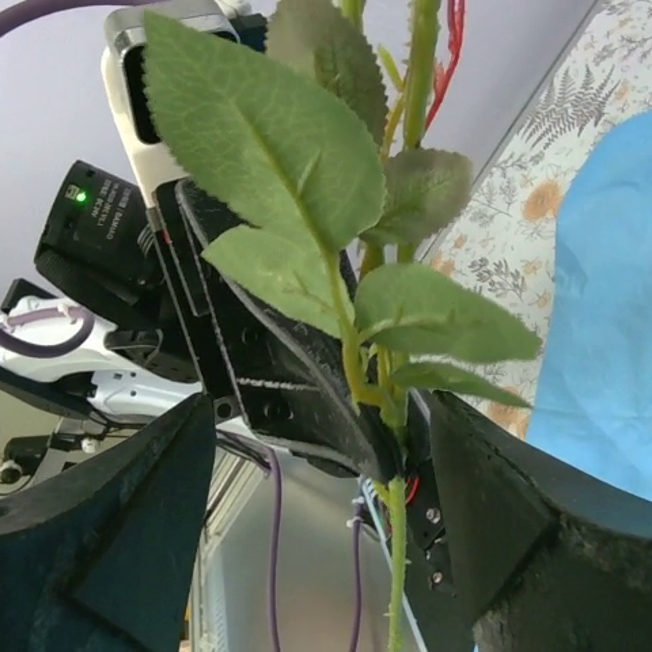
How long is the broad leaf at column 273, row 146? (Unit: mm) Answer: 46
